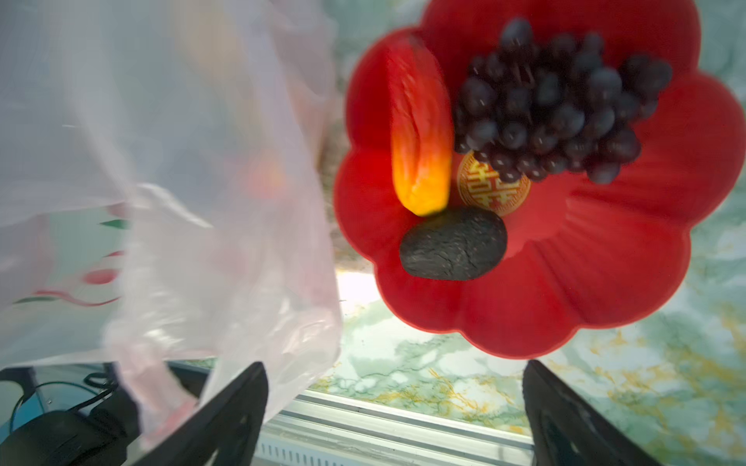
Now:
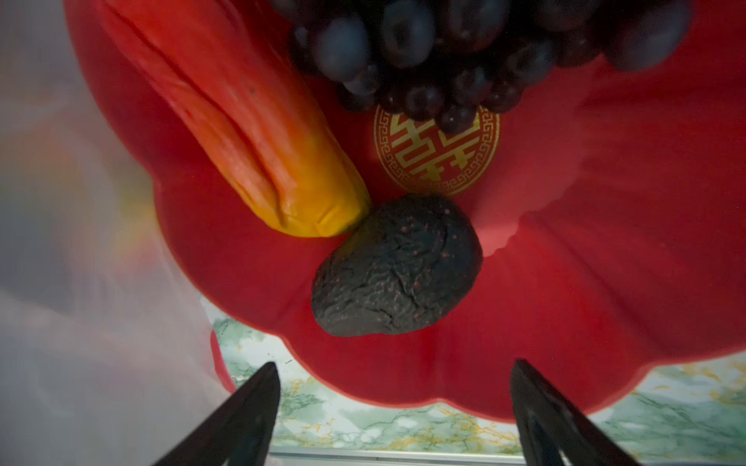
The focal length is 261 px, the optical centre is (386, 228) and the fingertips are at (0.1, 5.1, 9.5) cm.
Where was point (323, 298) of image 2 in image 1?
[415, 244]
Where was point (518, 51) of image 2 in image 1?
[552, 158]
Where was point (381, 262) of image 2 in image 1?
[460, 232]
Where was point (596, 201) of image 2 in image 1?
[568, 243]
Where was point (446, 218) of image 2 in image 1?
[497, 222]
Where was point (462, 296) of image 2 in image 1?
[492, 267]
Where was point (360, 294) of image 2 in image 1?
[440, 247]
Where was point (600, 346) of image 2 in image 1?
[554, 318]
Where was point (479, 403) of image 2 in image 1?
[480, 339]
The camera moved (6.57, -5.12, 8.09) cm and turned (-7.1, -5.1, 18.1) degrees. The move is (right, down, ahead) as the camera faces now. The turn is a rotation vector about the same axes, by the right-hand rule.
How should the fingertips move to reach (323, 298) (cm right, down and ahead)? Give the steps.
Match in image 1: (415, 244)
Lens distortion: small
With the camera's turn undone = (415, 244) rotated by (7.1, 5.1, -18.1) degrees = (437, 198)
Disparity in x = 437 - 323 = 114 px
Pixels from centre = 437 - 386 = 51 px
Depth = (focal length * move right - pixels from centre * move ahead) / disparity = (261 * 6.57 - 51 * 8.09) / 114 = (1714.77 - 412.59) / 114 = 1302.18 / 114 = 11.4 cm
Right of the camera: about -2.8 cm
Down from the camera: about 2.8 cm
Offset = (right, down, depth) - fingertips = (-2.8, 2.8, 11.4) - (0.1, 5.1, 9.5) = (-2.9, -2.3, 1.9) cm
Would closing now pinch that exact spot? no
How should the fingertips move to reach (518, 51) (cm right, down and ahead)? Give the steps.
Match in image 1: (552, 158)
Lens distortion: small
With the camera's turn undone = (552, 158) rotated by (7.1, 5.1, -18.1) degrees = (557, 58)
Disparity in x = 557 - 518 = 39 px
Pixels from centre = 557 - 386 = 171 px
Depth = (focal length * move right - pixels from centre * move ahead) / disparity = (261 * 6.57 - 171 * 8.09) / 39 = (1714.77 - 1383.39) / 39 = 331.38 / 39 = 8.5 cm
Right of the camera: about 4.3 cm
Down from the camera: about -5.4 cm
Offset = (right, down, depth) - fingertips = (4.3, -5.4, 8.5) - (0.1, 5.1, 9.5) = (4.2, -10.5, -1.0) cm
Would closing now pinch that exact spot? no
